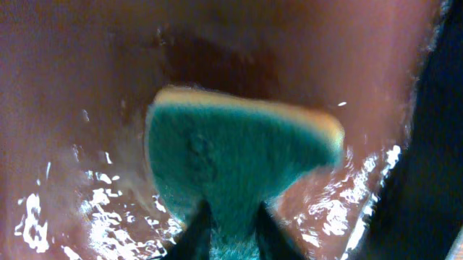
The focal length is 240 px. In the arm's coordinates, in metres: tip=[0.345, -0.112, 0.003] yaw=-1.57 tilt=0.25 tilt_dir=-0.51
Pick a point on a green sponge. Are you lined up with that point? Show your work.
Green sponge: pixel (239, 151)
Spot straight below the gripper: (231, 213)
Offset right in the image ≈ 0.002 m
Offset up in the image ≈ 0.029 m
Image right, in the arm's axes = (cos(yaw), sin(yaw)) = (cos(-1.57), sin(-1.57)) = (0.001, -1.000)
Image up, in the arm's axes = (-sin(yaw), cos(yaw)) = (1.000, 0.001)
Move = offset right · image right + offset up · image up = 0.002 · (0.001, -1.000) + 0.029 · (1.000, 0.001) = (0.029, -0.002) m
New position = tip + move = (0.345, -0.112) + (0.029, -0.002) = (0.374, -0.114) m
Distance to move = √(0.029² + (-0.002)²) = 0.029 m
Lined up (within 0.02 m)? 0.029 ≥ 0.02, so no
